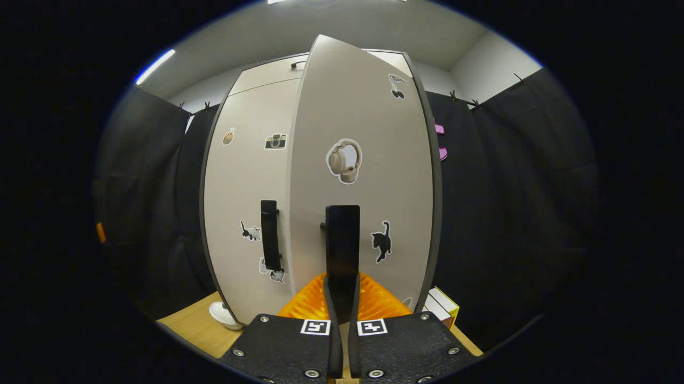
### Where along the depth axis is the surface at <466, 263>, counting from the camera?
66.7 centimetres

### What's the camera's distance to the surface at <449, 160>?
73.4 centimetres

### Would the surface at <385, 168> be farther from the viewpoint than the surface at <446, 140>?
no

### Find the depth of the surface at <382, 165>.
19.1 centimetres

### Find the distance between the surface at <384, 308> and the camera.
8.1 centimetres

